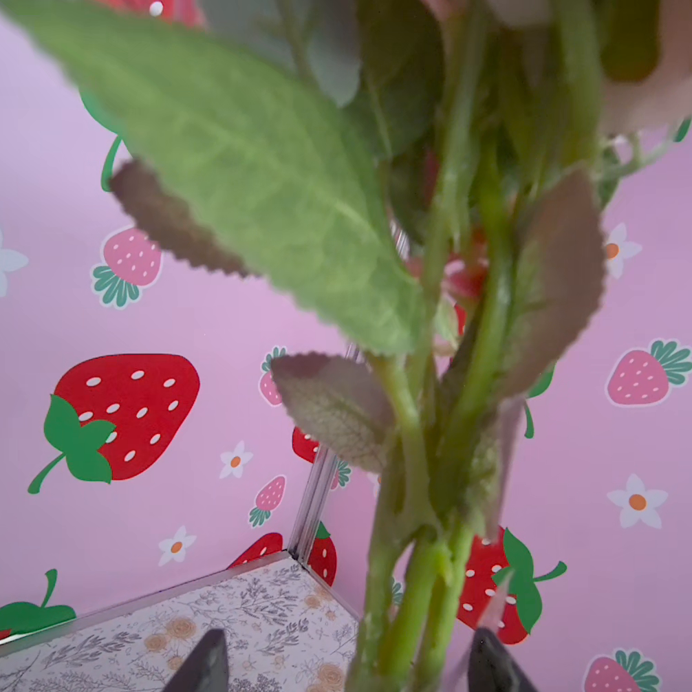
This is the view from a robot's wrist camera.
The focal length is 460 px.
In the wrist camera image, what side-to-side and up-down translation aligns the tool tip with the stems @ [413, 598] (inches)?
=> right: 0.4 inches / up: 0.6 inches
